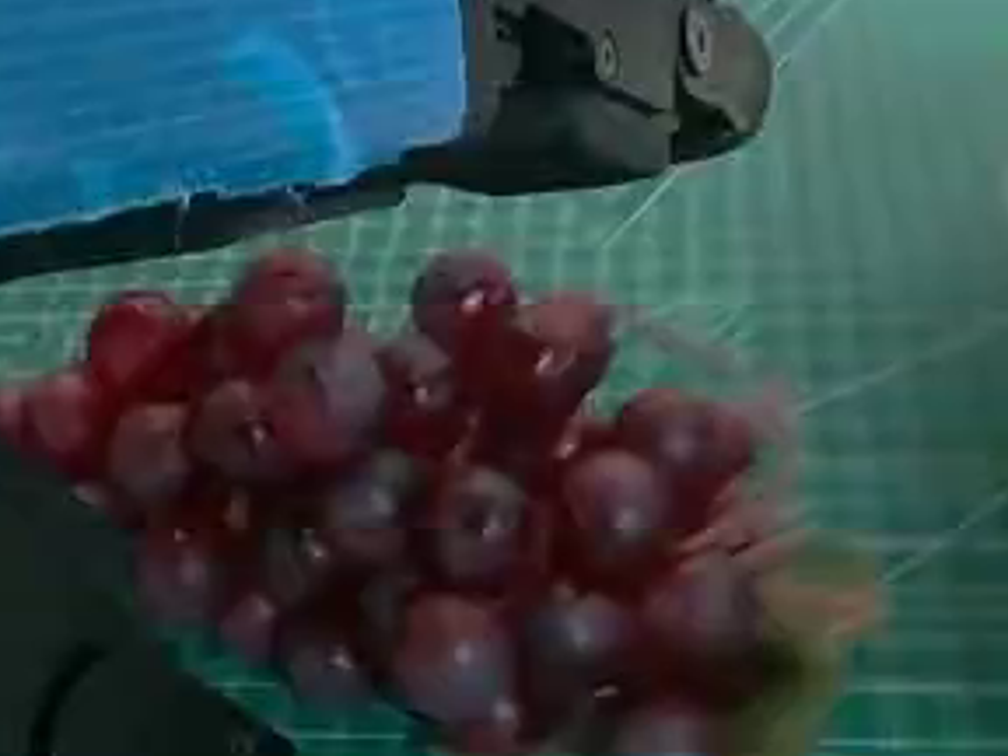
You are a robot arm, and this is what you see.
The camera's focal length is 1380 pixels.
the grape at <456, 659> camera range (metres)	0.186
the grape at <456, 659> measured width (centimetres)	1.6
